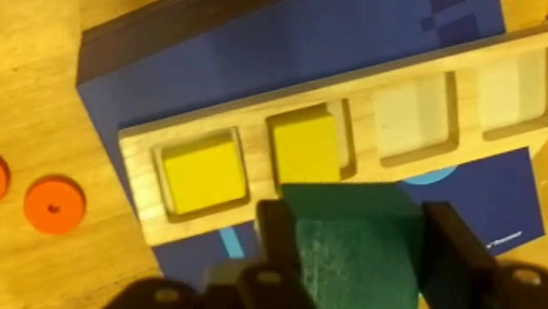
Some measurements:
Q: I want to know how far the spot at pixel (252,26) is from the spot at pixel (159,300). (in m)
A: 0.201
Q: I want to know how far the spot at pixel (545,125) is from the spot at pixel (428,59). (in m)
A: 0.071
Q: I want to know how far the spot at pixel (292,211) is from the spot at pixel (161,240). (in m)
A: 0.155
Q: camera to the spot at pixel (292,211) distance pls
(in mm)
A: 168
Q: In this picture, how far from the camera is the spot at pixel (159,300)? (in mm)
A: 116
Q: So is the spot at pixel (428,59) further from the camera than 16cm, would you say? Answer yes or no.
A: yes
